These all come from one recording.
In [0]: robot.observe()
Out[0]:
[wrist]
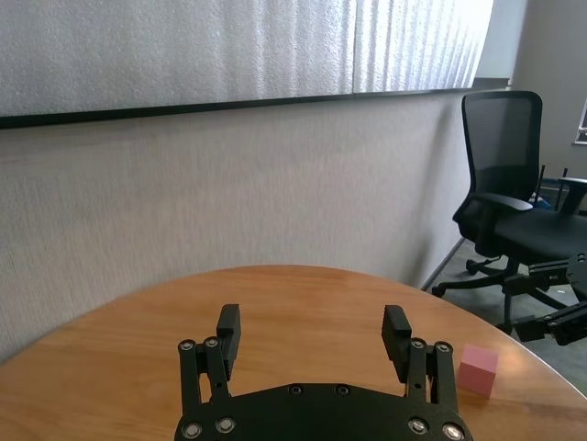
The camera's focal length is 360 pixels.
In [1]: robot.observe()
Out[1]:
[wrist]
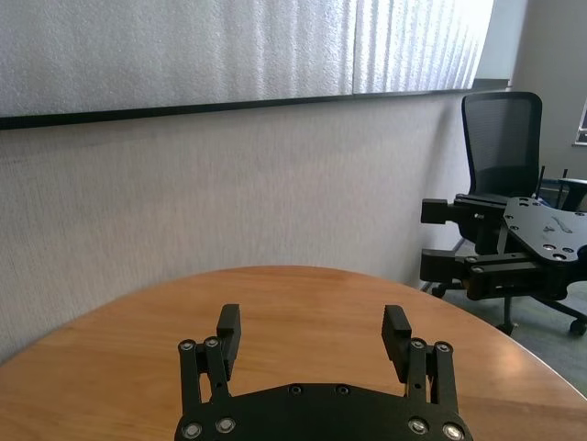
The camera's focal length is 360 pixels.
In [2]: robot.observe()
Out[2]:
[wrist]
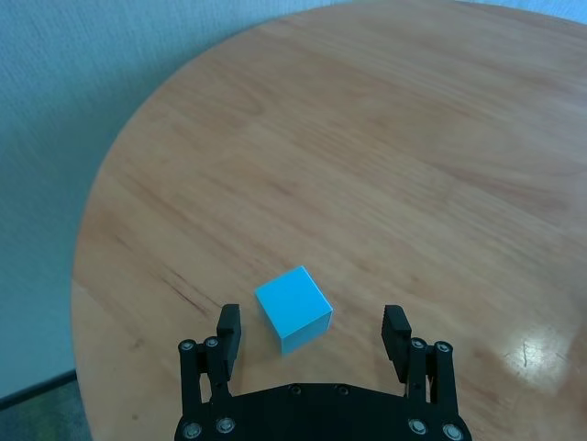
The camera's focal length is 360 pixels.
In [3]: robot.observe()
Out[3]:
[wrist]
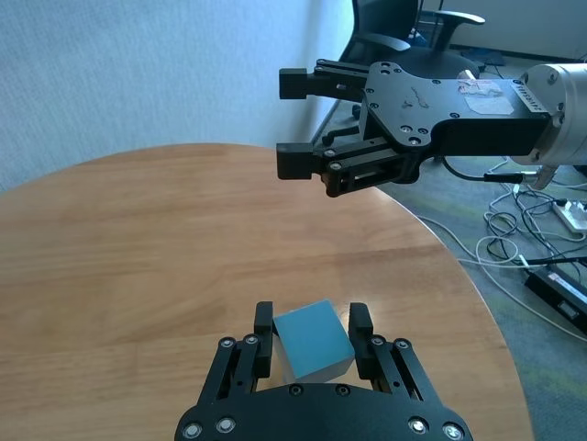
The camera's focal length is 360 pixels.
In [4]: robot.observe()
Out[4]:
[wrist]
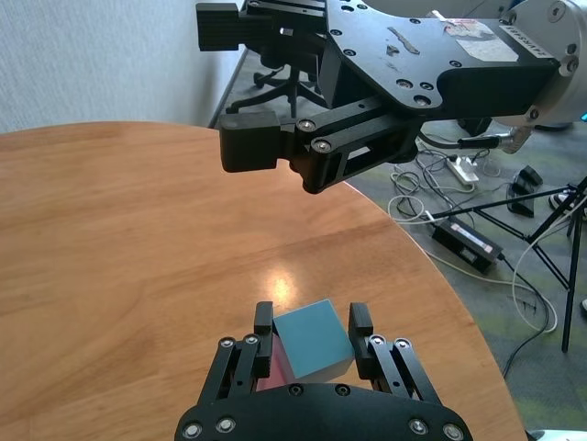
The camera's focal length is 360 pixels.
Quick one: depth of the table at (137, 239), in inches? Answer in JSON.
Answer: {"estimate_in": 12.0}
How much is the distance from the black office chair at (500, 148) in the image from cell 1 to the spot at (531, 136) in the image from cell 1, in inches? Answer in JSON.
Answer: {"estimate_in": 7.7}
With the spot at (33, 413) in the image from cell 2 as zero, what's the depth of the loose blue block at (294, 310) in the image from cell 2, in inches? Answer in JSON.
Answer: {"estimate_in": -26.0}
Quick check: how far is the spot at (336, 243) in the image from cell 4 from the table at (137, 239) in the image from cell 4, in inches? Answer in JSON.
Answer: {"estimate_in": 6.8}
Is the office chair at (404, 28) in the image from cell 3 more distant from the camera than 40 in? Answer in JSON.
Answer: {"estimate": true}
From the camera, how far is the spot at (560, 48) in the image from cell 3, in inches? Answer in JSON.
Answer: {"estimate_in": 110.6}
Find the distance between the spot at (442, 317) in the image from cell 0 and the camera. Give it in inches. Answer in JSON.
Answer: {"estimate_in": 17.5}
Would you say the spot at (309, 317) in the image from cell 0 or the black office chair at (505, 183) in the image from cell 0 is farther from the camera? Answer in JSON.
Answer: {"estimate": "black office chair at (505, 183) in the image from cell 0"}
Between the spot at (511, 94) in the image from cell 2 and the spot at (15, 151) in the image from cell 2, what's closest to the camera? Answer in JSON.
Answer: {"estimate": "spot at (511, 94) in the image from cell 2"}
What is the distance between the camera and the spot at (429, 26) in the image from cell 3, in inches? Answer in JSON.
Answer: {"estimate_in": 93.3}
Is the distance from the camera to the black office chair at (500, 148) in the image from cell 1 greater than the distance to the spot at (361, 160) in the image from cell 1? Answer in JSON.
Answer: {"estimate": true}
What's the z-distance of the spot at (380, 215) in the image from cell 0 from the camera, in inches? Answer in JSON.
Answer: {"estimate_in": 46.6}
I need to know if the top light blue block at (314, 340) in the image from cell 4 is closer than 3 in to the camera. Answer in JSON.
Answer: {"estimate": false}
